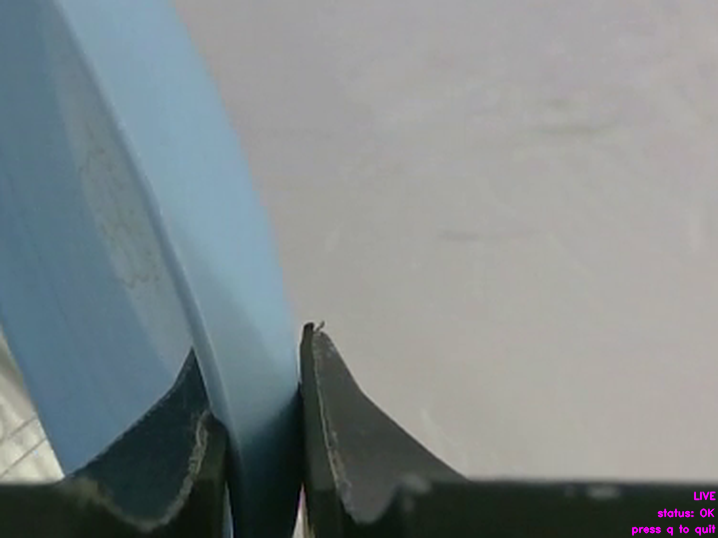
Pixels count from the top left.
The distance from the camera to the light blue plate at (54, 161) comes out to 20.9 centimeters.
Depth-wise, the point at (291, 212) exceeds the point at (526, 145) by 5.5 centimeters.
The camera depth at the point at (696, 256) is 27.7 centimeters.
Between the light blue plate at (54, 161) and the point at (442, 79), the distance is 14.3 centimeters.
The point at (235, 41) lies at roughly 30.0 centimeters from the camera.
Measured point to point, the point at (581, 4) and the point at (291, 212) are 14.7 centimeters apart.
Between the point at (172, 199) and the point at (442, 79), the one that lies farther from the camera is the point at (442, 79).
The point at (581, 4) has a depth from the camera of 24.8 centimeters.
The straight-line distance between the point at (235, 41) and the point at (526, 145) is 12.3 centimeters.
